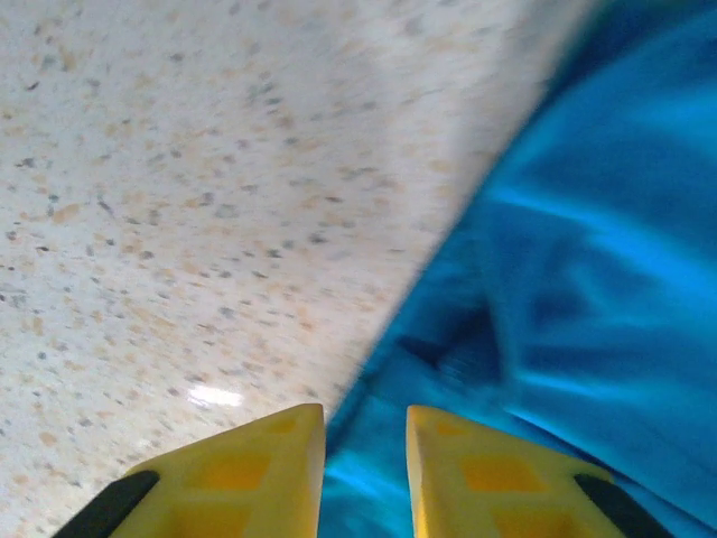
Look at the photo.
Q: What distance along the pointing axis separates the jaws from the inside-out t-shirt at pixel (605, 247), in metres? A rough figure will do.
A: ~0.04 m
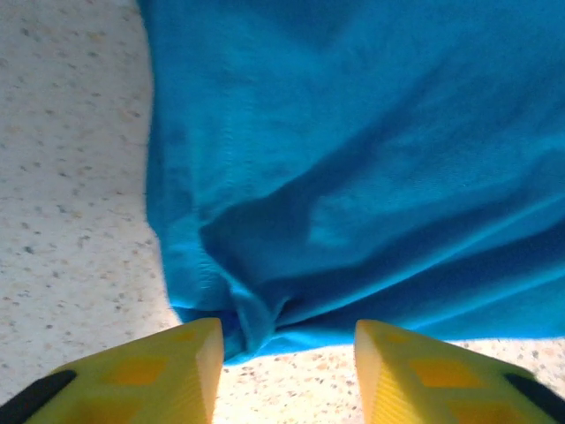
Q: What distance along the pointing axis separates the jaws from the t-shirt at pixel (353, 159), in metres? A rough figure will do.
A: ~0.05 m
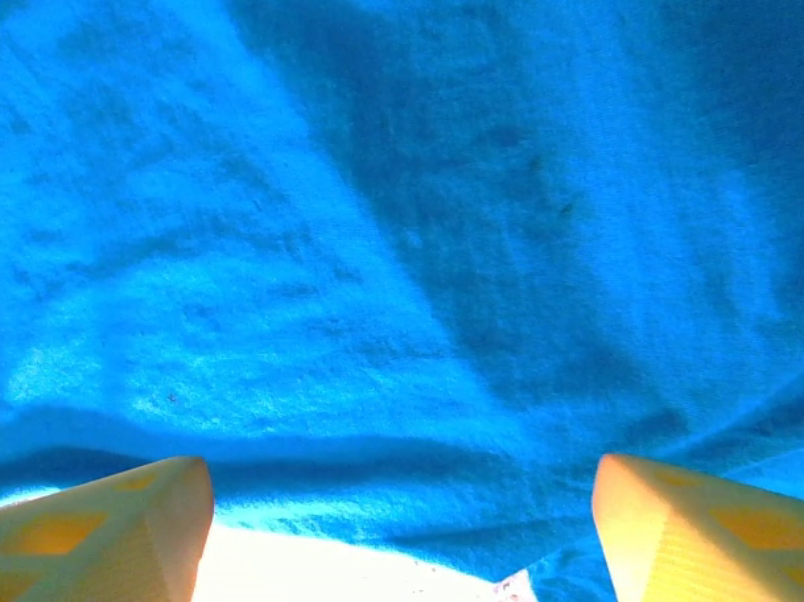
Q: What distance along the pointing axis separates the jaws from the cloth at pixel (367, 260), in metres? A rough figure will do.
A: ~0.08 m
